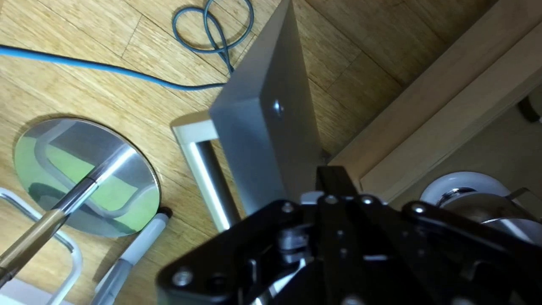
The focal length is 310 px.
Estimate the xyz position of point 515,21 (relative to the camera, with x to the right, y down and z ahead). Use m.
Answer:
(0.483, -0.264, 0.622)

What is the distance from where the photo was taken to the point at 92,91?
90.5 centimetres

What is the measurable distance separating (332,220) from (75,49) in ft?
3.191

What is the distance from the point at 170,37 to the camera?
31.93 inches

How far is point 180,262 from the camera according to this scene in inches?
3.59

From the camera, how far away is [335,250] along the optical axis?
9.0 centimetres

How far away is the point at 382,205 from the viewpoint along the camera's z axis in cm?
12.6

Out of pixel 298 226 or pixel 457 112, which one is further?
pixel 457 112

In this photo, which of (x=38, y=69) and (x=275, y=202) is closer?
(x=275, y=202)

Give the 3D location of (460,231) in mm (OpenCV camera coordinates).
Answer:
(64, 27, 106)

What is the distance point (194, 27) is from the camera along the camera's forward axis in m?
0.792

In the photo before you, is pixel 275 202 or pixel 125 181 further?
pixel 125 181

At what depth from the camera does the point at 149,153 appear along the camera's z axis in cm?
100.2

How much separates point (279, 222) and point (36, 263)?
1629 mm

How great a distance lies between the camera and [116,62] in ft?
2.808

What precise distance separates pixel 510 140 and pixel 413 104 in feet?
0.751

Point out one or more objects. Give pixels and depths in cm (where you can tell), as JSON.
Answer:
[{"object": "round-based stand", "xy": [89, 175], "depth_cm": 102.6}, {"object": "metal bar handle", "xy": [207, 182]}, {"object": "blue cable", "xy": [106, 70]}]

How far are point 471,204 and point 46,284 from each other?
5.483ft
